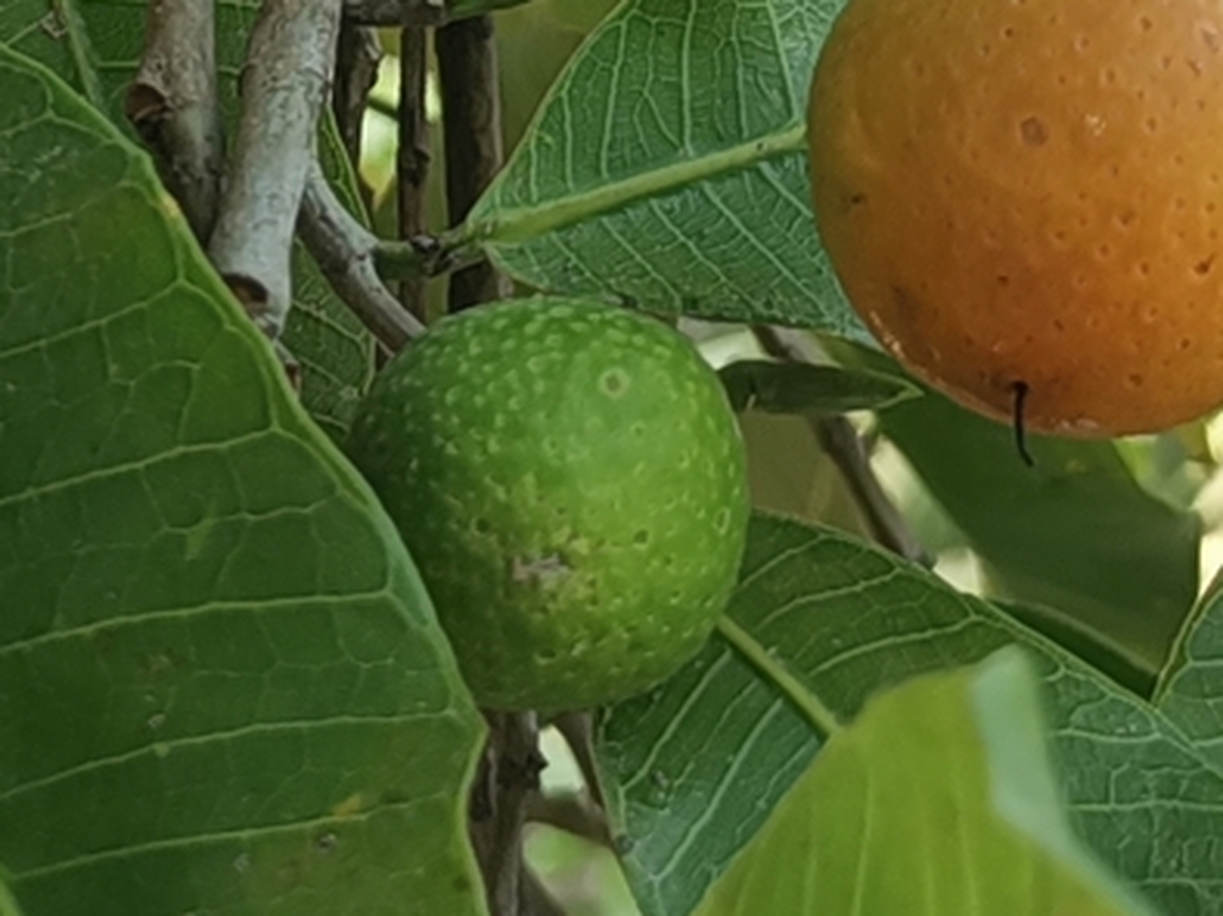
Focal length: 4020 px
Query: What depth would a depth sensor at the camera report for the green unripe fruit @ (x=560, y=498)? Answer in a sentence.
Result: Looking through the camera, the green unripe fruit @ (x=560, y=498) is about 29.8 centimeters away.
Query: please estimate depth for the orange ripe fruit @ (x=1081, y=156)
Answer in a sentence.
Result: Measured from the camera, the orange ripe fruit @ (x=1081, y=156) is 29.2 centimeters away.
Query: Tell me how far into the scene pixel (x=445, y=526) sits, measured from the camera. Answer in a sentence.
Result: Along the camera's viewing axis, pixel (x=445, y=526) is 29.9 centimeters out.
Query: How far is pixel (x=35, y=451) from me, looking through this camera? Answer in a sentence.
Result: The distance between the camera and pixel (x=35, y=451) comes out to 28.8 centimeters.
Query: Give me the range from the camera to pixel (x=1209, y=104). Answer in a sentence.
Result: In this image, the depth of pixel (x=1209, y=104) is roughly 29.2 centimeters.
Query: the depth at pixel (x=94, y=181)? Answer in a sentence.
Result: From the viewpoint of this photo, pixel (x=94, y=181) is 29.3 centimeters away.
